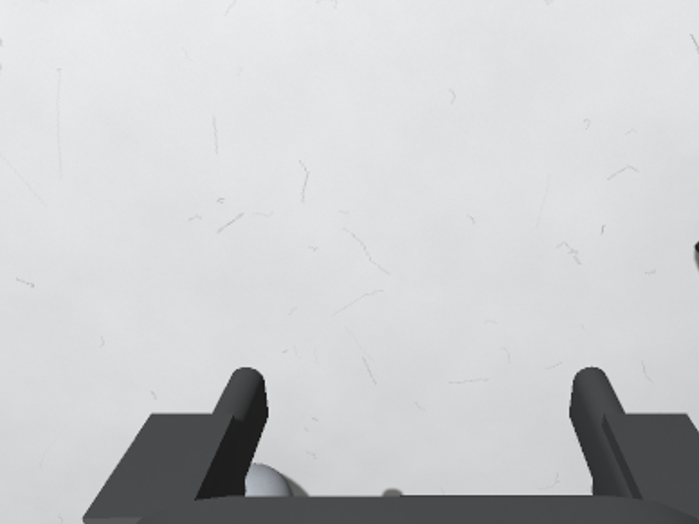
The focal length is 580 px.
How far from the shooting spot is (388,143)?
0.200 meters

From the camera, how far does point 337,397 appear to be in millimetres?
241

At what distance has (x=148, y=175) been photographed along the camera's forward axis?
21.2 cm

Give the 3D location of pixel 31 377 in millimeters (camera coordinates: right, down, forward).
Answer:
(-125, 46, 248)

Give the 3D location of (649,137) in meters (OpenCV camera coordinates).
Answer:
(0.104, -0.043, 0.190)

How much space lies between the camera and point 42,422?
0.842 ft

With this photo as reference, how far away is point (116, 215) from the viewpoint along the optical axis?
218 mm

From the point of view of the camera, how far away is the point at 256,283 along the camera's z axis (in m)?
0.224

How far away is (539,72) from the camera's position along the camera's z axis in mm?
186

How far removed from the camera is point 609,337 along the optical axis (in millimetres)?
221

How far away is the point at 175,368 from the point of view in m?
0.242
